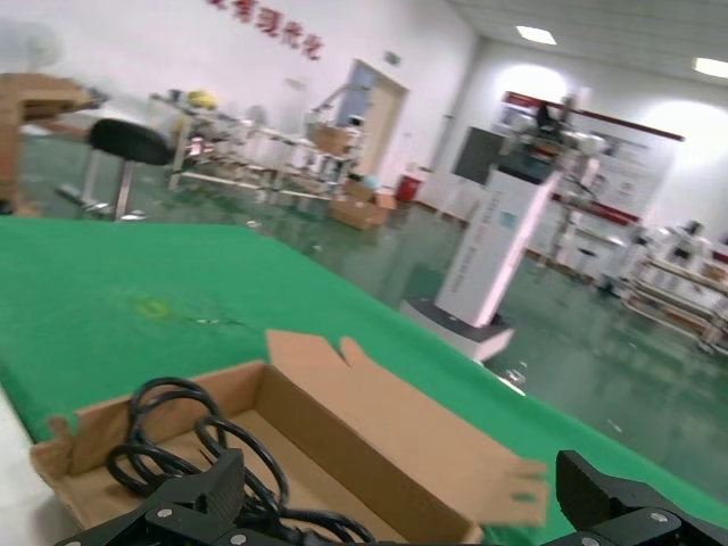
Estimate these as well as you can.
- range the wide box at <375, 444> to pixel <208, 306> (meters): 0.3
